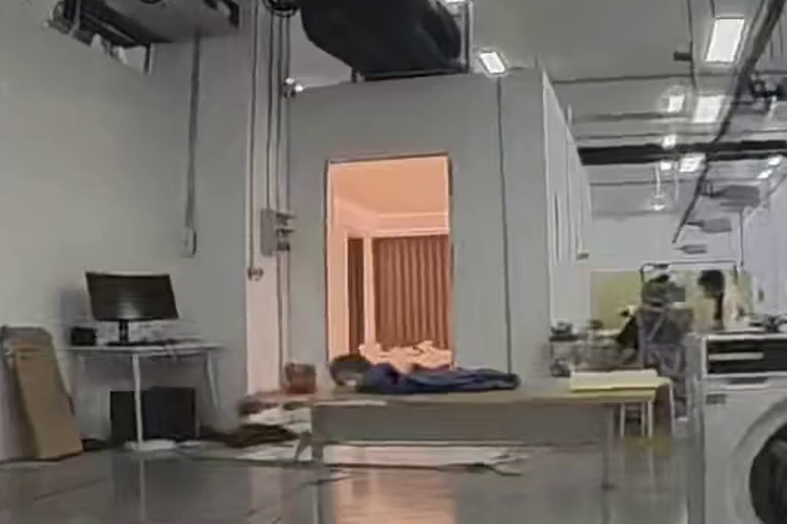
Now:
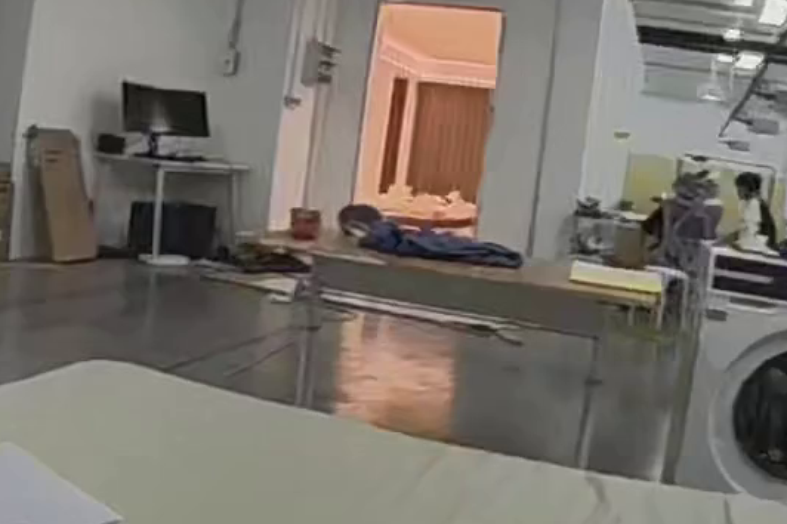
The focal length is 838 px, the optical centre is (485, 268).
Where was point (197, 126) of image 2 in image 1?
[165, 309]
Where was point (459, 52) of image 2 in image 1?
[410, 203]
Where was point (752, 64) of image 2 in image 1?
[694, 166]
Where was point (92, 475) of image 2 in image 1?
out of view
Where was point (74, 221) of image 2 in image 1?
[55, 417]
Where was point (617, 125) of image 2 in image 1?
[577, 246]
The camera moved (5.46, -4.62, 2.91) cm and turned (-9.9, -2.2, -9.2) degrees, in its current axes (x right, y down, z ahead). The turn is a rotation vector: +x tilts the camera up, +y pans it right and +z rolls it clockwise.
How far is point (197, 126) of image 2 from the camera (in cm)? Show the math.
Same point in image 1: (165, 309)
Lens distortion: too large to triangulate
Estimated depth ~ 600.4 cm
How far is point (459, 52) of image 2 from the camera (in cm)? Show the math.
Same point in image 1: (410, 203)
Lens distortion: small
Without the rotation = (410, 203) rotated by (9.9, 2.2, 9.2) degrees = (464, 46)
Shift in y = 46 - 52 = -6 px, too small to triangulate
Estimated depth ~ 758.6 cm
